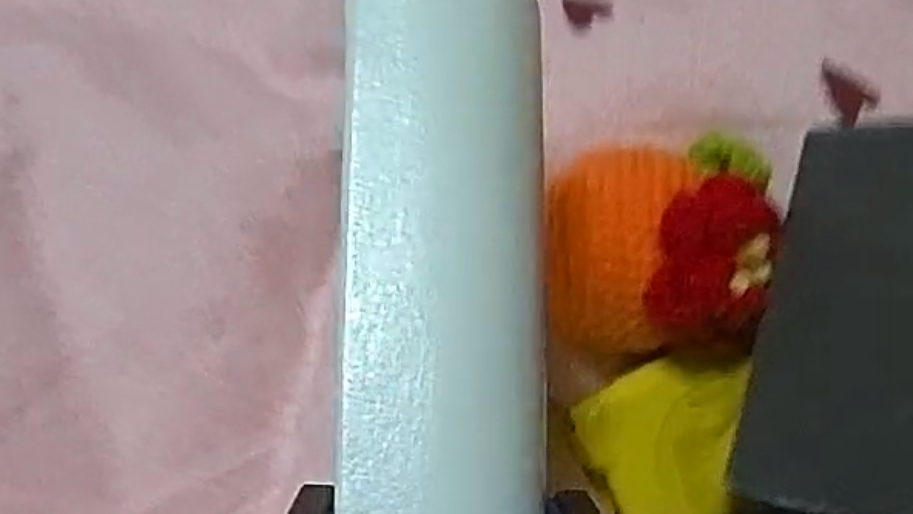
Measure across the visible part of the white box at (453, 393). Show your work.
True span ≈ 2.5 cm
Opposite edges: (338, 393), (545, 394)
Span in pixels = √((545 - 338)² + (394 - 393)²) = 207 px
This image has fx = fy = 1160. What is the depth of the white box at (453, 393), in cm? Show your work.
Depth = focal length × true span / span in pixels = 1160 × 2.5 / 207 = 14.0 cm
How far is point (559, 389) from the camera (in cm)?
23.6
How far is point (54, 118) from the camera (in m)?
0.267
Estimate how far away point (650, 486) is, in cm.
22.2
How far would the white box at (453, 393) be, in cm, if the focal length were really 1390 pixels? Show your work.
Depth = focal length × true span / span in pixels = 1390 × 2.5 / 207 = 16.8 cm
